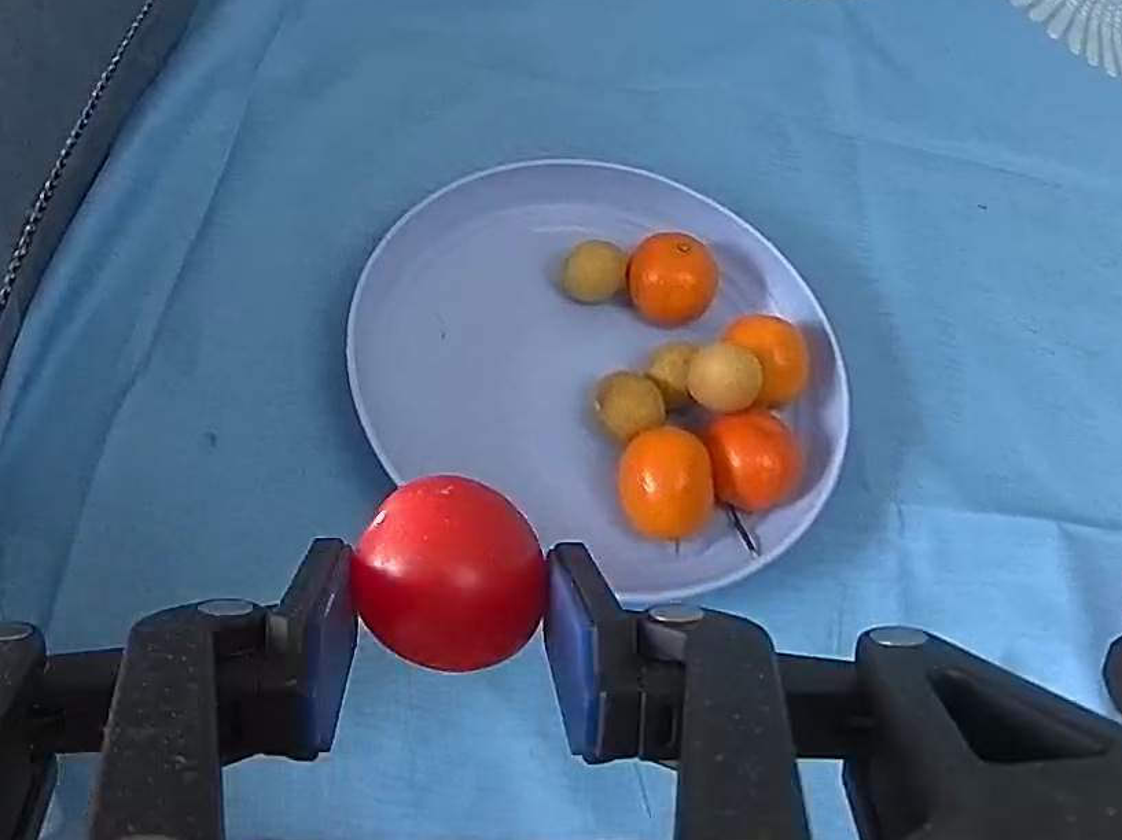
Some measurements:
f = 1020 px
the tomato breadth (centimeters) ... 2.7
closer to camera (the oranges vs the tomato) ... tomato
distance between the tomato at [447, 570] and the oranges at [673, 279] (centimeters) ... 27.9
